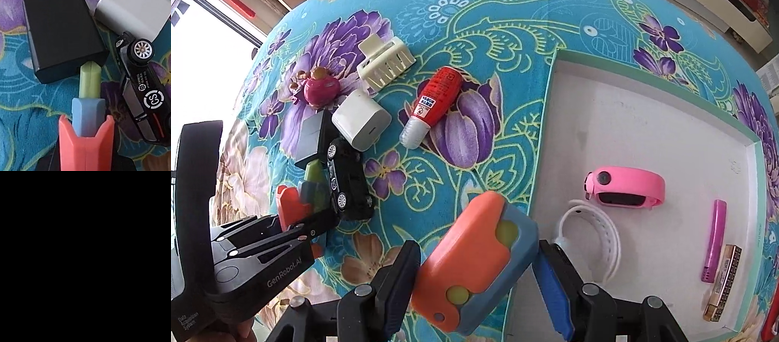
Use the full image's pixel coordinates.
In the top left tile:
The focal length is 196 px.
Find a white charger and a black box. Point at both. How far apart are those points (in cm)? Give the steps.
White charger: pixel (135, 8), depth ≈ 11.0 cm
Black box: pixel (64, 34), depth ≈ 10.1 cm
Gap in the image plane ≈ 4.7 cm
Depth gap = 11.0 - 10.1 = 0.9 cm
Distance = √(gap in the image plane² + depth gap²) = √(4.7² + 0.9²) = 4.8 cm
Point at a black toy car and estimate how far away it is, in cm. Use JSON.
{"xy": [153, 91], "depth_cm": 9.9}
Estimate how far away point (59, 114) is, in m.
0.123
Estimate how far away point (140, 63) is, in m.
0.099
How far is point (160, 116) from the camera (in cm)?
9.9
